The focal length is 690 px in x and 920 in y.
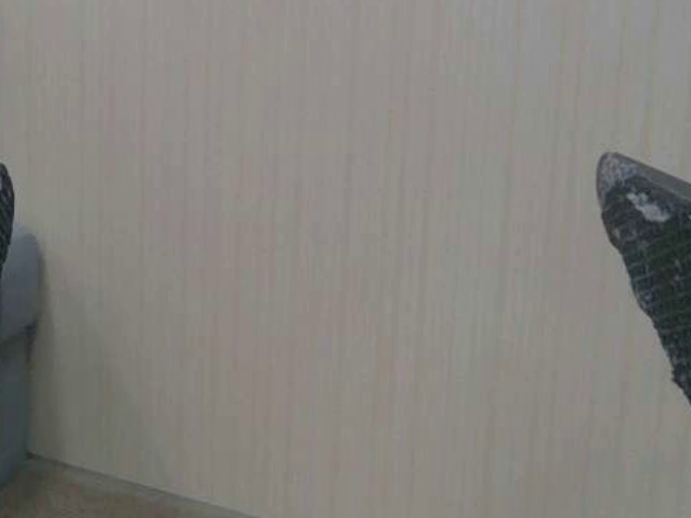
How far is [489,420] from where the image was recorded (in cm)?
88.4

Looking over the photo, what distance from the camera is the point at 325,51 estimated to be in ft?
2.639

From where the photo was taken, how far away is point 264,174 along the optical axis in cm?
86.4

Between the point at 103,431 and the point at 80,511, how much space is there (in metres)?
0.095

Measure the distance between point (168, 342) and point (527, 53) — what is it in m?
0.542

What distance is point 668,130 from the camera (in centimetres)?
75.1

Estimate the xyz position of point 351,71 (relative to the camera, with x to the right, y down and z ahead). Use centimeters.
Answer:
(0.5, -16.3, 80.4)

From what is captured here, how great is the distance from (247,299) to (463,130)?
322 mm

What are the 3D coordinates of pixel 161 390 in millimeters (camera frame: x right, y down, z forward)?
(-262, 141, 977)

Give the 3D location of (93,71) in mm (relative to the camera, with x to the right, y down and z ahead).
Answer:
(-338, -186, 882)

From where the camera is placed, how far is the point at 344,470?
947 mm

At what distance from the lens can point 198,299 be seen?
36.56 inches

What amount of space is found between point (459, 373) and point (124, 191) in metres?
0.466

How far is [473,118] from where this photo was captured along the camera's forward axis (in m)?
0.787

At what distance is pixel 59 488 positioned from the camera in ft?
3.240

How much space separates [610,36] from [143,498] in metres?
0.754

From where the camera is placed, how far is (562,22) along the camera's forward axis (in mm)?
744

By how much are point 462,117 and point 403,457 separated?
338mm

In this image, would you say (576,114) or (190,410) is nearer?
(576,114)
